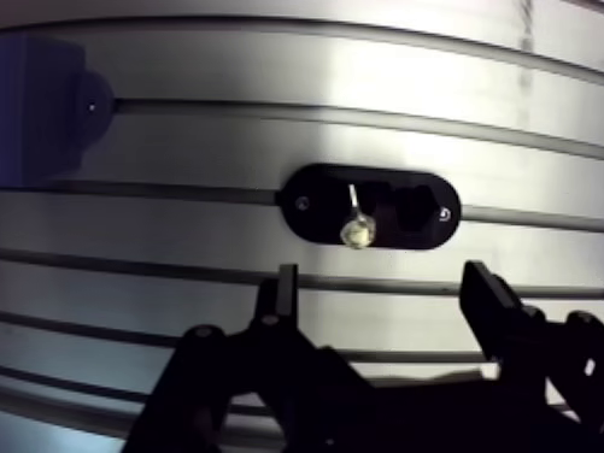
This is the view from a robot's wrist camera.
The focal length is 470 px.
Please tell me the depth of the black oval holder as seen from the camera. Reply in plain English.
257 mm or so.
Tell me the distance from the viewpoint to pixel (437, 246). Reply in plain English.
262 mm, roughly.
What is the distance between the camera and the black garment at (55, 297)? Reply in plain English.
I don't see any black garment in this image.
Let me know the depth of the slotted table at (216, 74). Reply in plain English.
Depth: 249 mm.
